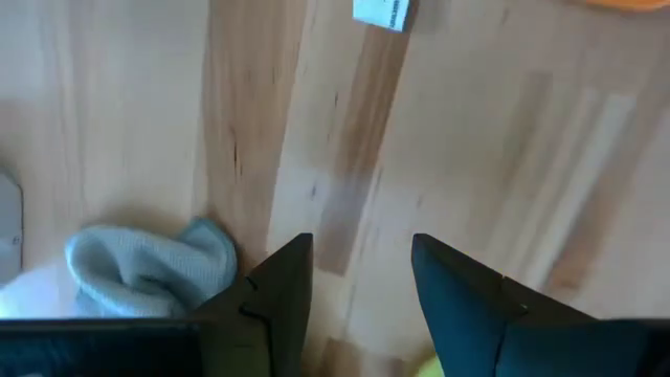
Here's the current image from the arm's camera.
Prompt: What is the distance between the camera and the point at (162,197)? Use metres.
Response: 0.180

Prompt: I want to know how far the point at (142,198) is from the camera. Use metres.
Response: 0.183

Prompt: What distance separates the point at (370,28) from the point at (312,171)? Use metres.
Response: 0.066

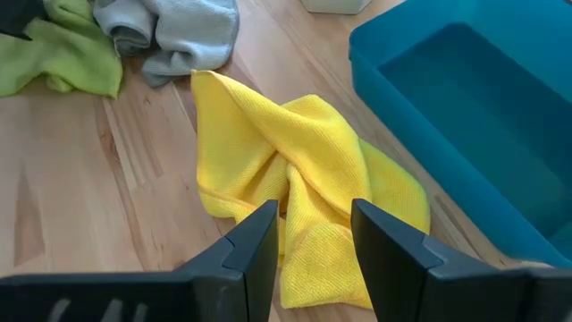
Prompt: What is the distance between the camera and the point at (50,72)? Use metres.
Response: 0.354

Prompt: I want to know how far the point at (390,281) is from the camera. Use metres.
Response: 0.075

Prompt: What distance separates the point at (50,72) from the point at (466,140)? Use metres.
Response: 0.491

